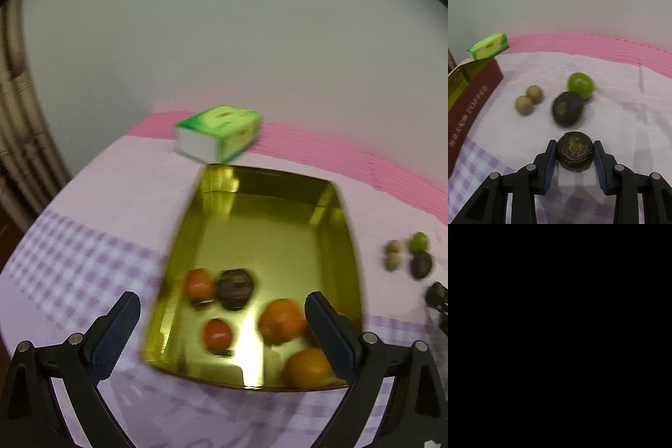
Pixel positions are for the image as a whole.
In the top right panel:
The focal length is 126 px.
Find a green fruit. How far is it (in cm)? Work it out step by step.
Pixel: (580, 84)
Endpoints: (568, 78), (593, 91)
Size in the image = sqrt((593 - 568)**2 + (91 - 78)**2) = 28 px
Actual size ~ 3.5 cm
Depth = focal length * actual size / size in the image = 126 * 3.5 / 28 = 15.8 cm
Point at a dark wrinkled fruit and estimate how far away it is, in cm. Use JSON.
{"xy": [574, 150], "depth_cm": 10.3}
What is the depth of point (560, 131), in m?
0.142
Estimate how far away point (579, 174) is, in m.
0.110
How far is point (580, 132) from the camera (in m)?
0.117
